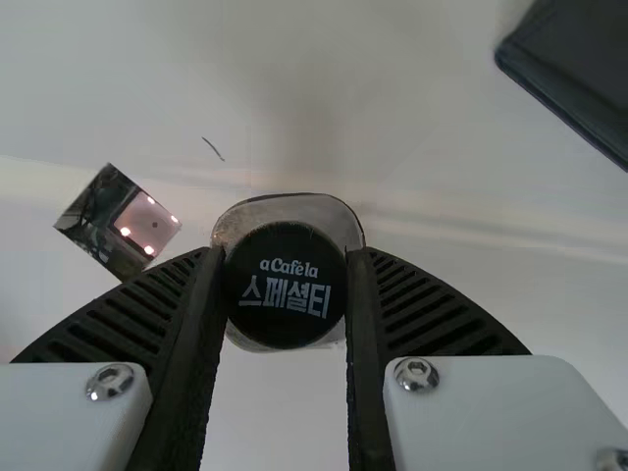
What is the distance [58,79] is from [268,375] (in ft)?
0.846

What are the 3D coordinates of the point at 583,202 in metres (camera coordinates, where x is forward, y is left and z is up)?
(0.287, -0.202, 0.025)

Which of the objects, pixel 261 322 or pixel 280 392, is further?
pixel 280 392

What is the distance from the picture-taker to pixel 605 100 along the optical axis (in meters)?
0.253

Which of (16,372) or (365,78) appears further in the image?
(365,78)

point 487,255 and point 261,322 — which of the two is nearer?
point 261,322

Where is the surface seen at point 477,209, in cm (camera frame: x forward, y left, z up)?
(28.3, -12.0, 1.9)

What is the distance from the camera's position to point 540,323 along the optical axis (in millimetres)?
284

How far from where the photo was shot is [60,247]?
27.1 cm

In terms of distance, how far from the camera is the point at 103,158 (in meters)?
0.272

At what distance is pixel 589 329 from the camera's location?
28.6 centimetres

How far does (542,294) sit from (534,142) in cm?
11.4

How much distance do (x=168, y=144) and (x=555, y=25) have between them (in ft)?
0.866

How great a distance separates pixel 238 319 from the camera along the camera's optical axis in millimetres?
112

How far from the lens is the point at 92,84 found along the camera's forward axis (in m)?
0.272

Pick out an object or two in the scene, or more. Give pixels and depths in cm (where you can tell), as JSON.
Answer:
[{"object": "bottle", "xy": [294, 208]}, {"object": "cap", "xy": [285, 329], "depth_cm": 11.1}]

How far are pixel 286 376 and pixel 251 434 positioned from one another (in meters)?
0.048

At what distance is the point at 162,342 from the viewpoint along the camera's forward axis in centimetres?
7.8
